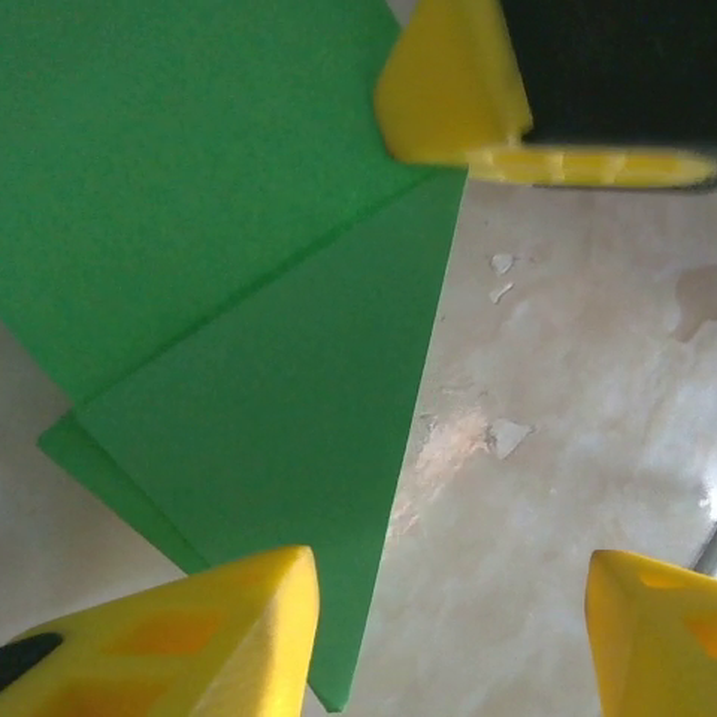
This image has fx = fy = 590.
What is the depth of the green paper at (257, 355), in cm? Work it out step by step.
Actual size ≈ 7.8 cm
Edges: (33, 355), (424, 355)
Size in pixels = 424 - 33 = 391 px
Distance = focal length * actual size / size in pixels = 590 * 7.8 / 391 = 11.8 cm
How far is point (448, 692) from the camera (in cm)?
18.0
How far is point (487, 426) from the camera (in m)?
0.19
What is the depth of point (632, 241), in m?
0.23
